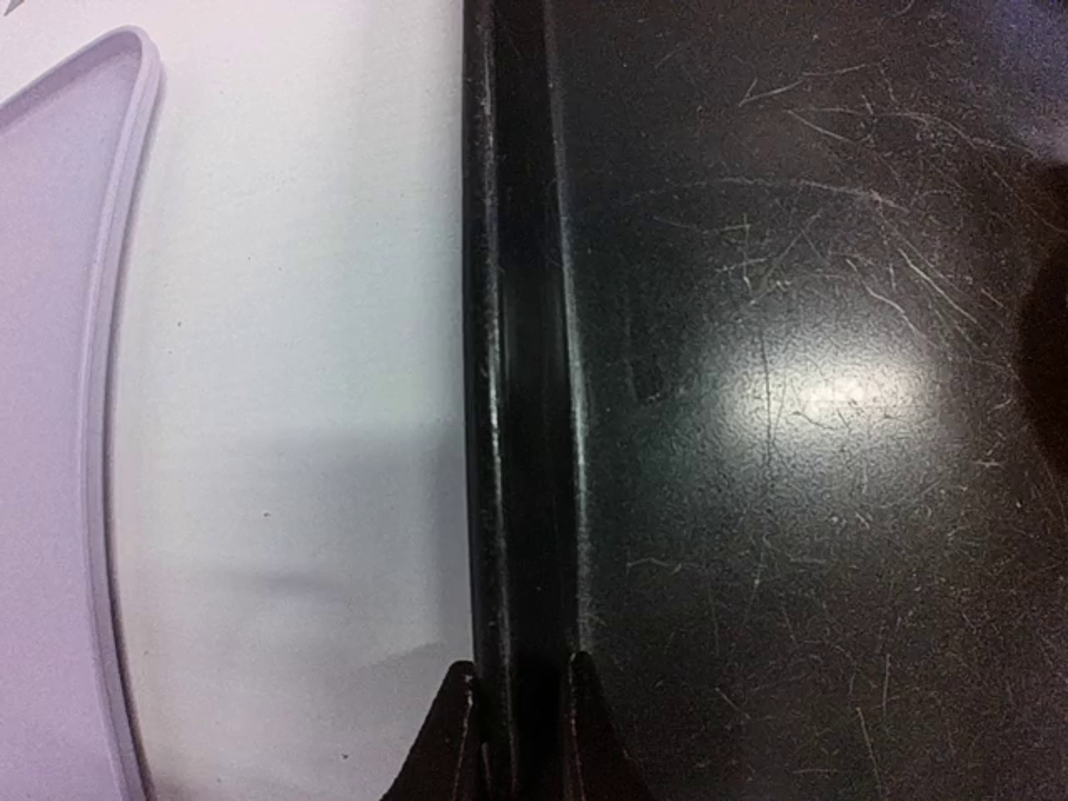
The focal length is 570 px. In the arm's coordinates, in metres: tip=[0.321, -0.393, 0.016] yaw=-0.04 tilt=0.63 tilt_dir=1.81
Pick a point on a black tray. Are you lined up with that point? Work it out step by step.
Black tray: at (765, 309)
Where the gripper would land if lowered straight down: (525, 669)
Gap right in the picture ≈ 0.047 m
Gap up in the picture ≈ 0.068 m
Picture right, in the arm's axes = (cos(yaw), sin(yaw)) = (cos(-0.04), sin(-0.04)) = (0.999, -0.040)
Picture up, in the arm's axes = (-sin(yaw), cos(yaw)) = (0.040, 0.999)
Move = gap right · picture right + gap up · picture up = 0.047 · (0.999, -0.040) + 0.068 · (0.040, 0.999) = (0.050, 0.066) m
Target = tip + move = (0.321, -0.393) + (0.050, 0.066) = (0.371, -0.327) m
Length of the move = √(0.050² + 0.066²) = 0.083 m
Lined up (within 0.02 m)? 0.083 ≥ 0.02, so no
